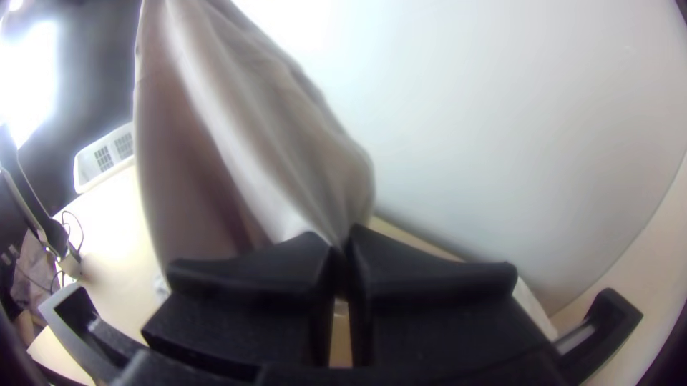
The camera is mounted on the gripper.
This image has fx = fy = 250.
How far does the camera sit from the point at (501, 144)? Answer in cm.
Maybe 45.4cm.
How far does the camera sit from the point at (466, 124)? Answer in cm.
Maybe 48.0cm.
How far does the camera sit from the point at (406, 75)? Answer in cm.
Maybe 50.4cm.
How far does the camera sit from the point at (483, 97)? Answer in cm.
Maybe 43.5cm.
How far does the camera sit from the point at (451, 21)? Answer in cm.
Maybe 39.7cm.
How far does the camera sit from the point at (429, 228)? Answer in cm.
Maybe 65.1cm.
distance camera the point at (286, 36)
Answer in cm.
That's 61.4cm.
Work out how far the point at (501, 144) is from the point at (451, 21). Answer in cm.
Estimated: 28.0cm.
